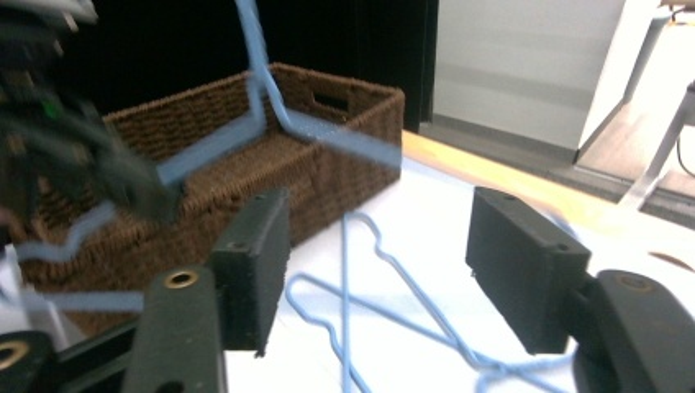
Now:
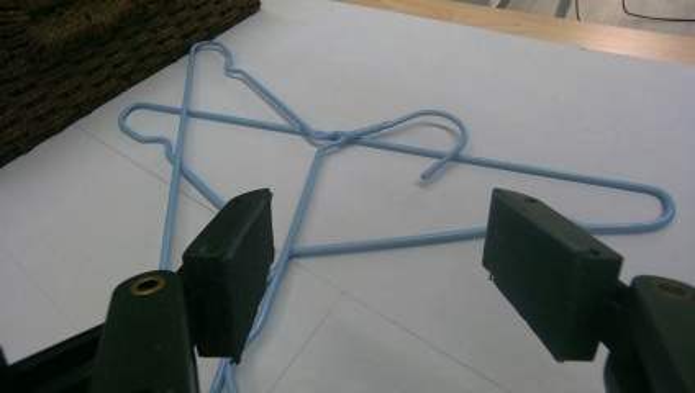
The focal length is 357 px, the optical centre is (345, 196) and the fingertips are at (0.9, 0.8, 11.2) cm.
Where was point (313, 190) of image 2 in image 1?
out of view
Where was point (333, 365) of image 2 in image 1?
out of view
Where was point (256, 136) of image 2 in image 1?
[414, 341]
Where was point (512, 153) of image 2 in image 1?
out of view
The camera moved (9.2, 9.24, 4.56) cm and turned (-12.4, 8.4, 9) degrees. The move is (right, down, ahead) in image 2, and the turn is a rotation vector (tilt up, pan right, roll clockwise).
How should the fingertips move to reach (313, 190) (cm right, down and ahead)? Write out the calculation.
Match in image 1: out of view, so can't triangulate
Estimated depth ≈ 23.0 cm
Right of the camera = (x − centre x) × depth ÷ focal length = (313 − 345) × 23.0 ÷ 357 = -2.1 cm
Down from the camera = (y − centre y) × depth ÷ focal length = (190 − 196) × 23.0 ÷ 357 = -0.4 cm
Offset = (right, down, depth) − fingertips = (-2.1, -0.4, 23.0) − (0.9, 0.8, 11.2) = (-3.0, -1.2, 11.8) cm
Is that point where the fingertips would close? no
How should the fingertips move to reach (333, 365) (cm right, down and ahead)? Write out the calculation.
Match in image 1: out of view, so can't triangulate
Estimated depth ≈ 15.9 cm
Right of the camera = (x − centre x) × depth ÷ focal length = (333 − 345) × 15.9 ÷ 357 = -0.5 cm
Down from the camera = (y − centre y) × depth ÷ focal length = (365 − 196) × 15.9 ÷ 357 = 7.5 cm
Offset = (right, down, depth) − fingertips = (-0.5, 7.5, 15.9) − (0.9, 0.8, 11.2) = (-1.4, 6.7, 4.7) cm
Is that point where the fingertips would close? no
